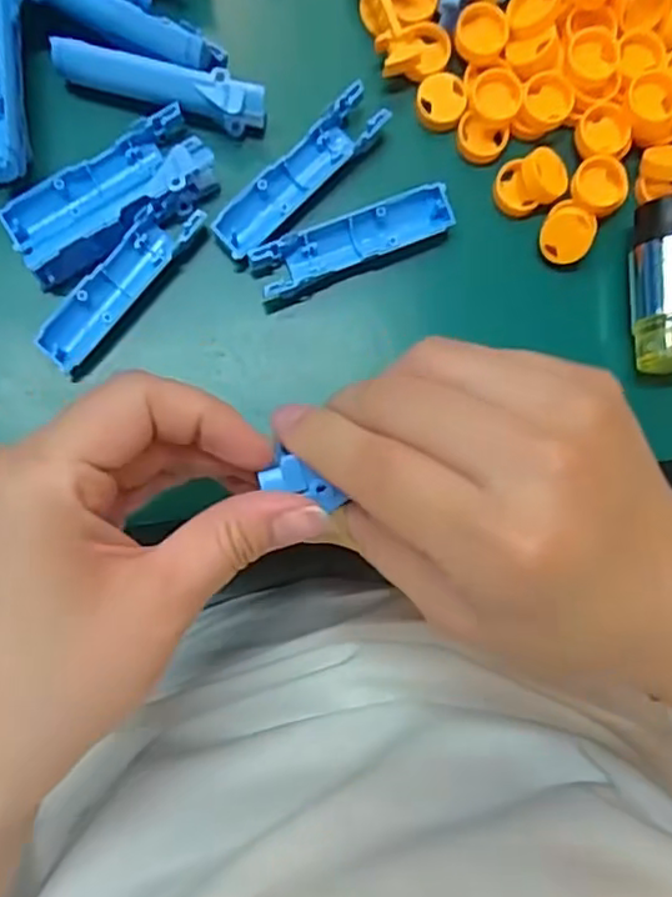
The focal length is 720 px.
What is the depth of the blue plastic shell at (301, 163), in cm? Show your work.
Opposite edges: (228, 256), (383, 109)
Physical span: about 8.1 cm
Span in the image = sqrt((383 - 228)^2 + (256 - 109)^2) = 214 px
Distance from the camera = focal length * physical span / span in the image = 720 * 8.1 / 214 = 27.3 cm
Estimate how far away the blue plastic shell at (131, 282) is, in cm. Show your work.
Opposite edges: (196, 209), (55, 365)
Physical span: about 7.9 cm
Span in the image = sqrt((196 - 55)^2 + (365 - 209)^2) = 210 px
Distance from the camera = focal length * physical span / span in the image = 720 * 7.9 / 210 = 27.1 cm
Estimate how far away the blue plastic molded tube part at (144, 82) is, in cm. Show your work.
Opposite edges: (50, 47), (266, 116)
Physical span: about 8.4 cm
Span in the image = sqrt((266 - 50)^2 + (116 - 47)^2) = 227 px
Distance from the camera = focal length * physical span / span in the image = 720 * 8.4 / 227 = 26.6 cm
